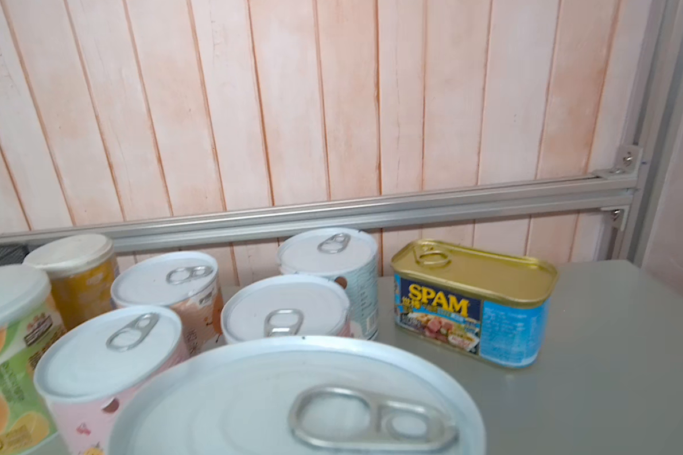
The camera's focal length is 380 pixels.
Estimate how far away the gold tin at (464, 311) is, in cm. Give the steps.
Physical size ≈ 7.1 cm
Endpoints: (455, 350), (479, 249)
Size in the image = √((479 − 455)² + (350 − 249)²) = 104 px
Depth = focal length × physical size ÷ size in the image = 380 × 7.1 ÷ 104 = 25.9 cm
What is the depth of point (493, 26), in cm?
41.2
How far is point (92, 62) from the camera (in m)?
0.461
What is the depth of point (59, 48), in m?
0.458
